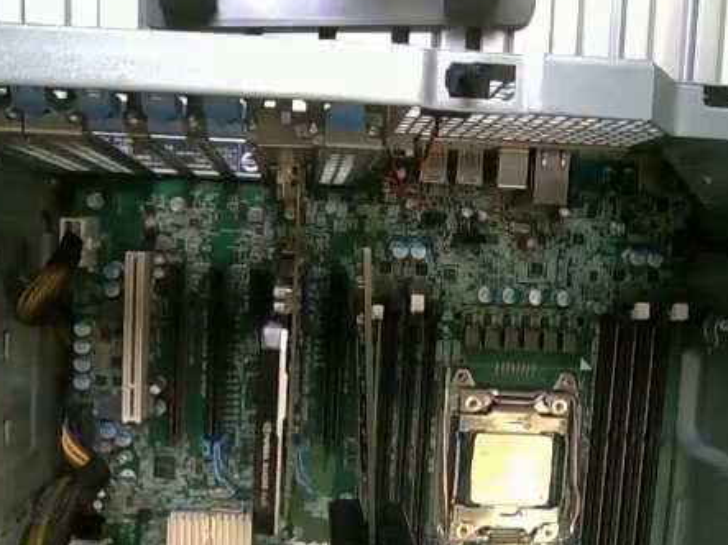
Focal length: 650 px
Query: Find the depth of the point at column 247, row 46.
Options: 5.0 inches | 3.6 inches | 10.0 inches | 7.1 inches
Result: 7.1 inches
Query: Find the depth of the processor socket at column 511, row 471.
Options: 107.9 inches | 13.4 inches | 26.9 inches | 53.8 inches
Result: 13.4 inches
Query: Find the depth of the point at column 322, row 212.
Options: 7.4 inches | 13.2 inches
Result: 13.2 inches
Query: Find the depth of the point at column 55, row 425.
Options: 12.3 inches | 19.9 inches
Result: 12.3 inches
